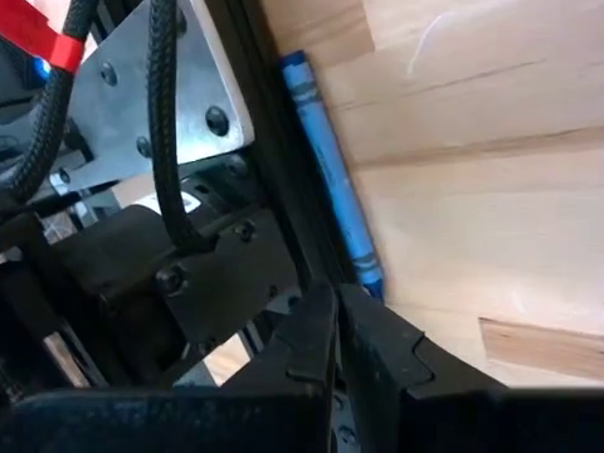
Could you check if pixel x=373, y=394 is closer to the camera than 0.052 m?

No

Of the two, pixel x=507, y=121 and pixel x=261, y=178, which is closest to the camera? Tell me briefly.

For pixel x=507, y=121 versus pixel x=261, y=178, closer to the camera is pixel x=507, y=121.

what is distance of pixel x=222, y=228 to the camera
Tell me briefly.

The range from the camera to pixel x=222, y=228 is 0.12 m.

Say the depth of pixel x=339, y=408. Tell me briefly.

Along the camera's viewing axis, pixel x=339, y=408 is 0.16 m out.

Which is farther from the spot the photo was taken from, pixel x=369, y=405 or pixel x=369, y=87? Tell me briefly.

As for pixel x=369, y=405 and pixel x=369, y=87, the farther away is pixel x=369, y=87.

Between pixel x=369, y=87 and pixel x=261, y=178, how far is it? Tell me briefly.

distance from pixel x=261, y=178 to pixel x=369, y=87 is roughly 0.04 m

